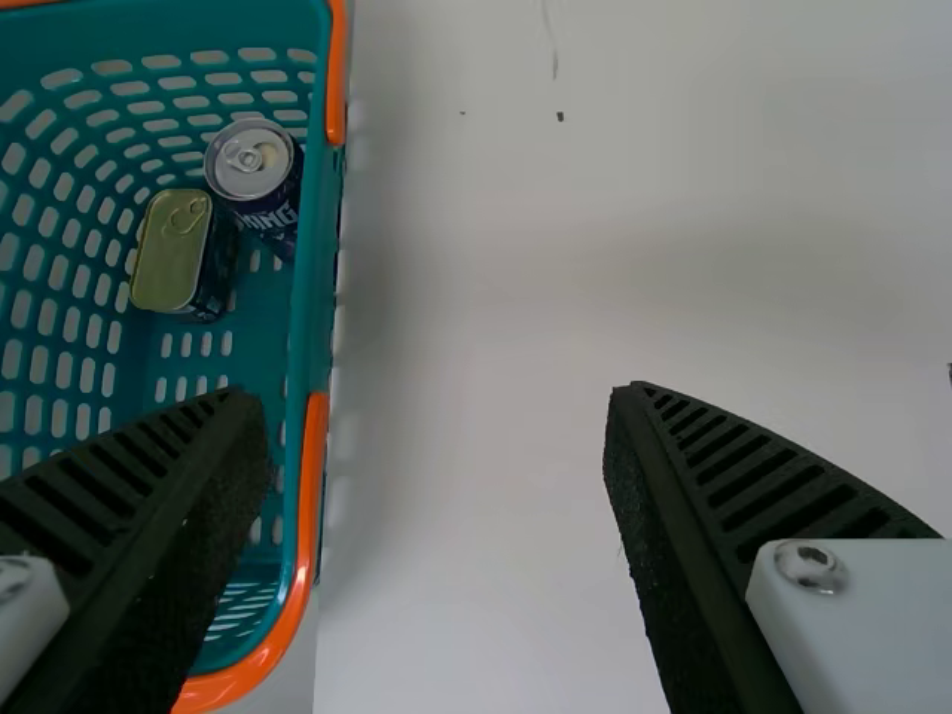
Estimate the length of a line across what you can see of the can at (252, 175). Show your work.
Actual span ~ 6.6 cm
Endpoints: (247, 230), (258, 118)
Span in the image = sqrt((258 - 247)**2 + (230 - 118)**2) = 113 px
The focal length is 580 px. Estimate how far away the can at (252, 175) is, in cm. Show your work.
Distance from the camera = focal length * actual span / span in the image = 580 * 6.6 / 113 = 33.9 cm
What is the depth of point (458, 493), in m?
0.293
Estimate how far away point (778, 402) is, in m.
0.289
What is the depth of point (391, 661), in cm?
27.7
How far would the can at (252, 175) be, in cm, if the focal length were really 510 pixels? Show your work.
Distance from the camera = focal length * actual span / span in the image = 510 * 6.6 / 113 = 29.8 cm
